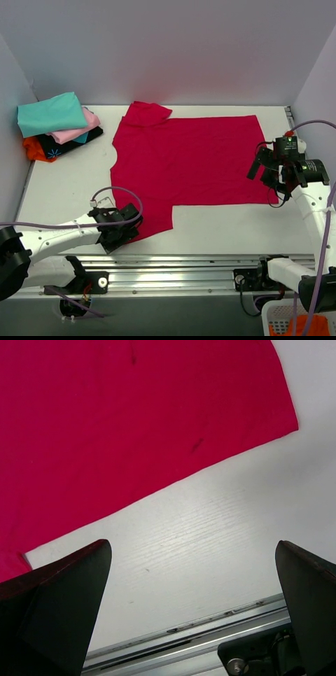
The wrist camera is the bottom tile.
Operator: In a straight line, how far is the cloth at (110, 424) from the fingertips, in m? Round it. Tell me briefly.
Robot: The Euclidean distance from the gripper fingertips to the cloth at (110, 424) is 0.23m.
